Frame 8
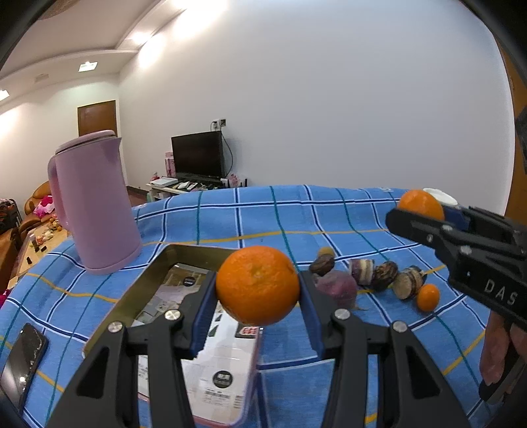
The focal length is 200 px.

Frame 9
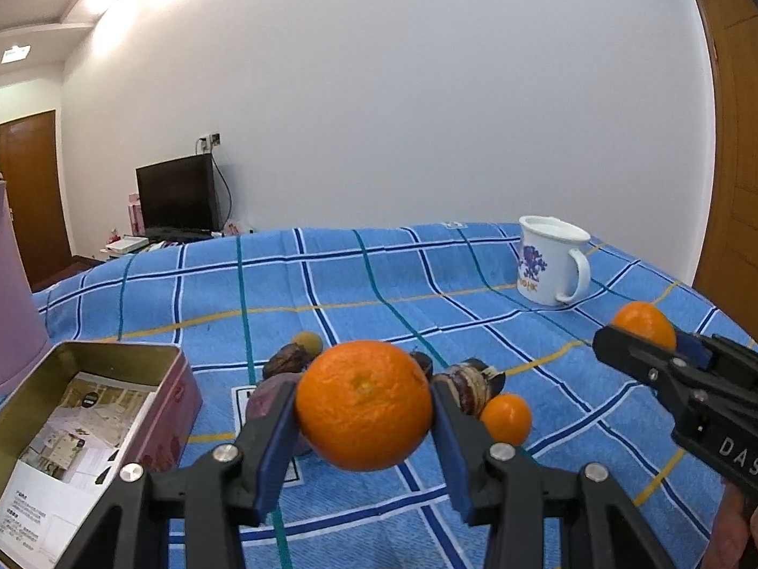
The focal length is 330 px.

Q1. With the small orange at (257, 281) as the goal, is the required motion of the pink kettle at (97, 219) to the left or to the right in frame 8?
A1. right

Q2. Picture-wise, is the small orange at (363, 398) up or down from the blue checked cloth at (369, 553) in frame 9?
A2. up

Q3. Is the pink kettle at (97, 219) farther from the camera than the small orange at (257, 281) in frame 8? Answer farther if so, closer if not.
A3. farther

